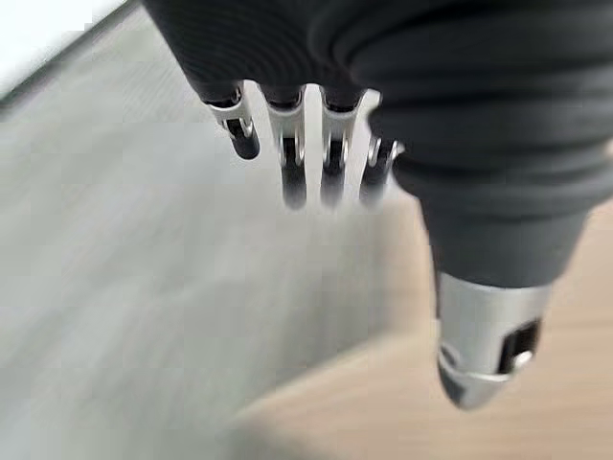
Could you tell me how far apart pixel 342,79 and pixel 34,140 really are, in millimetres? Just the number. 905
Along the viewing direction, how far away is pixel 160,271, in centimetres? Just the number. 63.3
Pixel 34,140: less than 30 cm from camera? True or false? false
